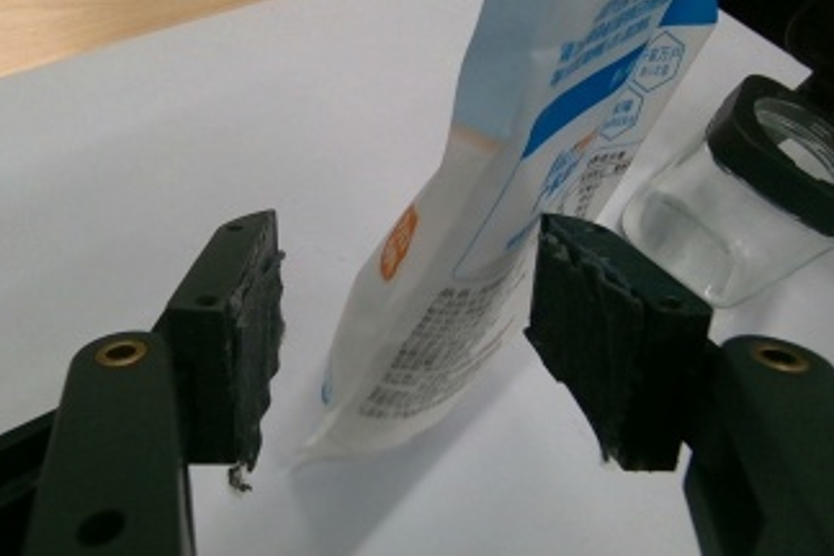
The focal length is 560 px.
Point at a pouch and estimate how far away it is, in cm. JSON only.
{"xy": [528, 158], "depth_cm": 10.5}
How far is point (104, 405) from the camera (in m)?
0.06
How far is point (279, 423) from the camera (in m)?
0.19
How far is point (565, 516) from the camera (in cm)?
20.2
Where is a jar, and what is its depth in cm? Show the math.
Pixel: (760, 196)
Endpoints: (706, 137), (825, 251)
Size in pixels = √((825 − 706)² + (251 − 137)²) = 165 px
Physical size ≈ 7.1 cm
Distance from the camera = focal length × physical size ÷ size in pixels = 560 × 7.1 ÷ 165 = 24.1 cm
